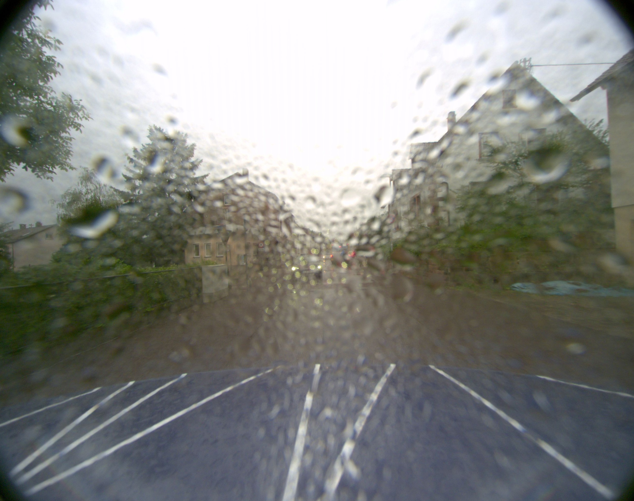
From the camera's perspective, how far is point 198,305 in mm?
6741

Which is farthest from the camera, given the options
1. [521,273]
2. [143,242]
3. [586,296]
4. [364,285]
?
[143,242]

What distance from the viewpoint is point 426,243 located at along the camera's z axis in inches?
410

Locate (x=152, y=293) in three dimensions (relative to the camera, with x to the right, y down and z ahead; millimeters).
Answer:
(-3773, 926, 5058)

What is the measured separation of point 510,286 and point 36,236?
194 feet

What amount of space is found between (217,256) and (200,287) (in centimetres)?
1548

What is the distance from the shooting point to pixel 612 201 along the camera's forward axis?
7.18m

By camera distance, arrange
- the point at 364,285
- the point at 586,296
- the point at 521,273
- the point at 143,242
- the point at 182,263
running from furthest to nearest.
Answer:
the point at 182,263 → the point at 143,242 → the point at 364,285 → the point at 521,273 → the point at 586,296

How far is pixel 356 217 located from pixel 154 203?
103ft

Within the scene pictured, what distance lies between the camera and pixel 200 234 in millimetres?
22287

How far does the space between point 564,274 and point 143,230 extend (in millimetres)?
29664

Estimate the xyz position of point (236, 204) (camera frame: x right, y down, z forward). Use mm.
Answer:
(-9809, -5814, 26683)

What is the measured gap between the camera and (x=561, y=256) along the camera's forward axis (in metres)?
7.17

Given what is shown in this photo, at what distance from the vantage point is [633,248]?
6.83 metres

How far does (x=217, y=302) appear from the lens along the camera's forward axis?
7106 millimetres

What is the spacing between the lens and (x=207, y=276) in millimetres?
6730

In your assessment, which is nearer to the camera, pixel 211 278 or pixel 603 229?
pixel 211 278

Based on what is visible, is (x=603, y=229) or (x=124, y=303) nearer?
(x=124, y=303)

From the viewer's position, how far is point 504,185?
12905mm

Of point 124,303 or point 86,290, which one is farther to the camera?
point 124,303

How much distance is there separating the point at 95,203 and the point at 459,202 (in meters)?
44.2

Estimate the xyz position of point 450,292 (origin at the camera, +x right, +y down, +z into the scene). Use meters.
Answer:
(4.61, 1.37, 7.77)

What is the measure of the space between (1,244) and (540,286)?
2564 cm
